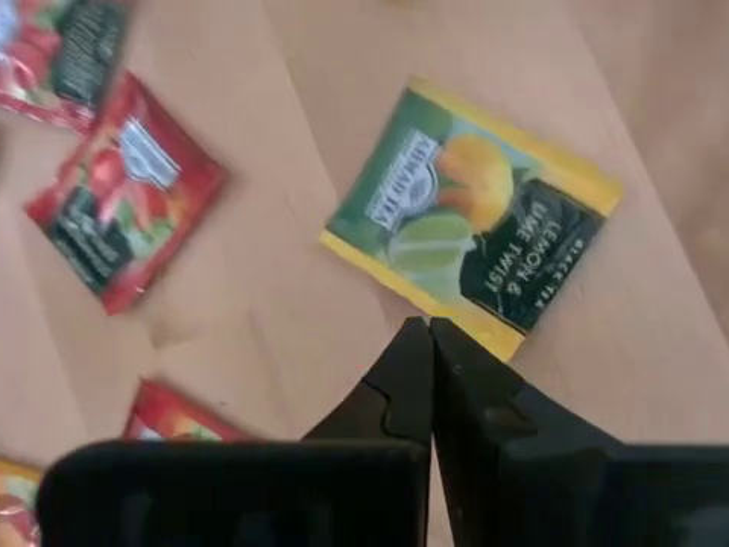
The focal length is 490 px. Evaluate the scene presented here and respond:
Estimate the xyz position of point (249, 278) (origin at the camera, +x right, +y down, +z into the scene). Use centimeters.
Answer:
(-4.3, 0.2, 18.6)

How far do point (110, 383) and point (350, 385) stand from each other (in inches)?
4.08

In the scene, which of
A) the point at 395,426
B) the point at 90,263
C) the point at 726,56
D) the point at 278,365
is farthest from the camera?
the point at 90,263

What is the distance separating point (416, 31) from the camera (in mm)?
167

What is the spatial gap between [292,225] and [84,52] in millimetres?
118

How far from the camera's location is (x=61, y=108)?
0.683ft

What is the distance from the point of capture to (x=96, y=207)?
201 mm

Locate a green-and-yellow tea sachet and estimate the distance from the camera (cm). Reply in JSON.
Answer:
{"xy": [473, 221], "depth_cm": 15.6}

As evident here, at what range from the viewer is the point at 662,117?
145 millimetres

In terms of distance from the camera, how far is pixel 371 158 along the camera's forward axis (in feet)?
0.542

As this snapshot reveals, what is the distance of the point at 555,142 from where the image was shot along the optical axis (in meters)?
0.154

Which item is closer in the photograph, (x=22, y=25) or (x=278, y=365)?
(x=278, y=365)

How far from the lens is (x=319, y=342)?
17.7 centimetres

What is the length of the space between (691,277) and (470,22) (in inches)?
4.19

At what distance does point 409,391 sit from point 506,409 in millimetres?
15

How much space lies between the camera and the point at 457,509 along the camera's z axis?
0.077 meters

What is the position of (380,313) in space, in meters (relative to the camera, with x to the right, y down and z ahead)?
(0.006, 0.014, 0.170)

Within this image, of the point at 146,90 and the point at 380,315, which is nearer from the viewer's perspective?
the point at 380,315
